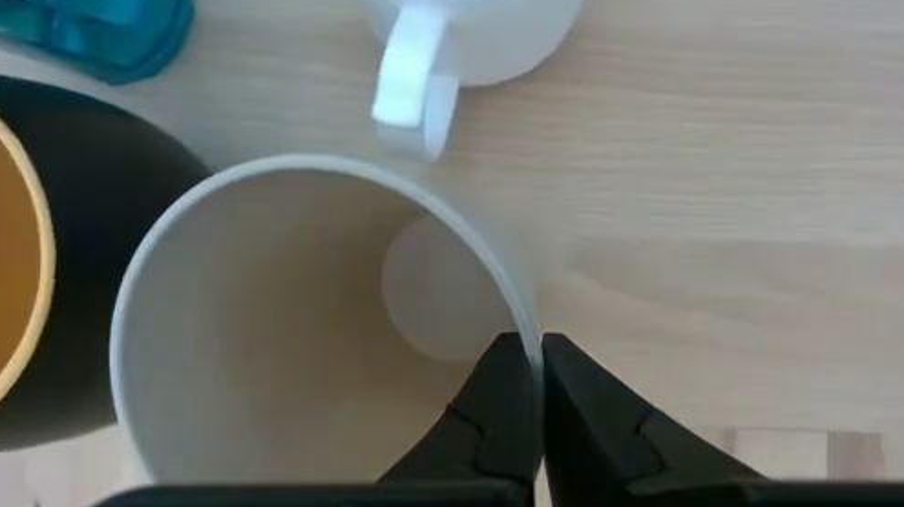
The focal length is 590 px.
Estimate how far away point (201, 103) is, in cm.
23.8
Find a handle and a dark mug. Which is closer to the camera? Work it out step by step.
Handle: at (415, 95), depth ≈ 15.4 cm
Dark mug: at (39, 175), depth ≈ 12.7 cm
Comparison: 12.7 < 15.4
Answer: dark mug
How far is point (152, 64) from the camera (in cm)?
22.8
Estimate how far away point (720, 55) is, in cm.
23.0
